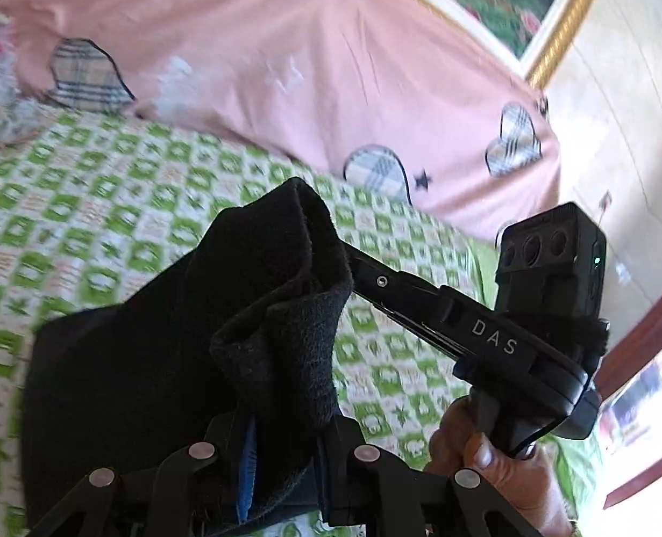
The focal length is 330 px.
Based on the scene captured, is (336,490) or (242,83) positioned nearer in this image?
(336,490)

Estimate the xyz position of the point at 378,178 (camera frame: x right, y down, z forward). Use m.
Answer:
(0.096, -0.180, 0.637)

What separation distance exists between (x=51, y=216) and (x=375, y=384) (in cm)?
42.3

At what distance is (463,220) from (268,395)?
77.1 cm

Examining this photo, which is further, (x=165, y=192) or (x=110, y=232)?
(x=165, y=192)

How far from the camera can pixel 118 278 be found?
28.1 cm

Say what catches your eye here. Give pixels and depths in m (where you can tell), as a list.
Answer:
- green-and-white checked bedsheet (23,222): 0.242 m
- black pants (120,372)

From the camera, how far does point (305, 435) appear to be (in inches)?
3.67

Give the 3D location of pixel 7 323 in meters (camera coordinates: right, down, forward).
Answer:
(-0.276, 0.039, 0.179)

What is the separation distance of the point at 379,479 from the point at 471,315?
7.3 centimetres

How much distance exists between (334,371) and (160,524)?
31.4 cm

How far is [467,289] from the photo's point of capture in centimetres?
63.0

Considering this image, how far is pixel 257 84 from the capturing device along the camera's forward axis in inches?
17.71

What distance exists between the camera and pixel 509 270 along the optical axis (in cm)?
18.5

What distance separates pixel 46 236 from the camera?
253mm

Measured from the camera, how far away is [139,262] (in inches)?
12.08

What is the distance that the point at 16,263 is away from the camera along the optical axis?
0.706 feet

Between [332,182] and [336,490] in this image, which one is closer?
[336,490]
